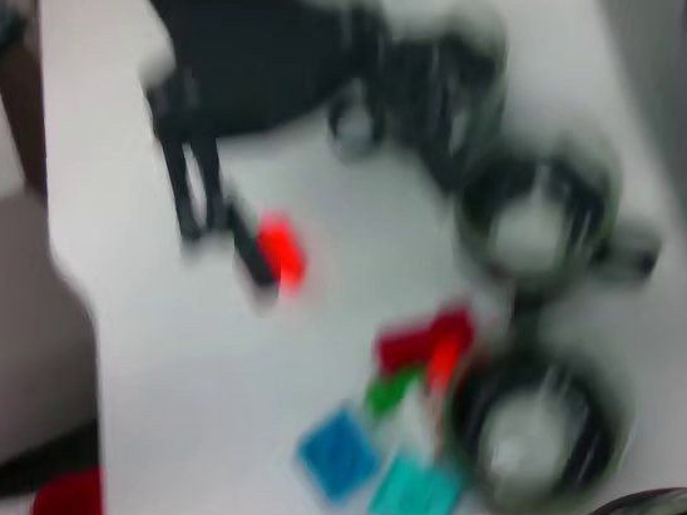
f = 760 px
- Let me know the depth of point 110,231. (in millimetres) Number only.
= 419
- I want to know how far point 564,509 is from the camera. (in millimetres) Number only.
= 301
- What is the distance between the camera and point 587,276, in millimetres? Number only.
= 364
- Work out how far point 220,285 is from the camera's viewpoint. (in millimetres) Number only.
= 395
